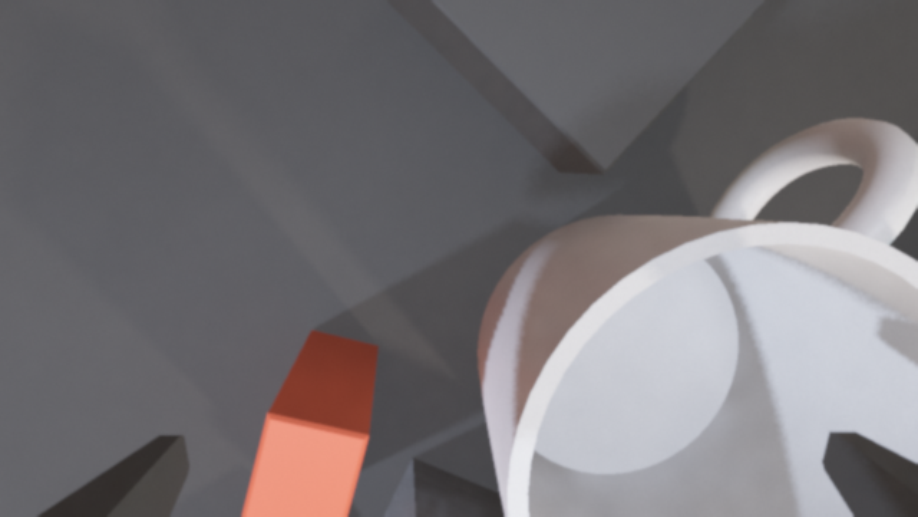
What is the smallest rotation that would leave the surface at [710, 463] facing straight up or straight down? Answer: 86°
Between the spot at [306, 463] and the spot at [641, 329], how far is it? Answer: 10.9 cm
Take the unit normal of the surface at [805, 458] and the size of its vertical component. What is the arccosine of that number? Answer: 86°
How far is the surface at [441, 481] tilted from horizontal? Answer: 90°
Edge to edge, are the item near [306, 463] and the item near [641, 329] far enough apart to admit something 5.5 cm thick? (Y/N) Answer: N
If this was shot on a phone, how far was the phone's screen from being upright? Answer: 80°
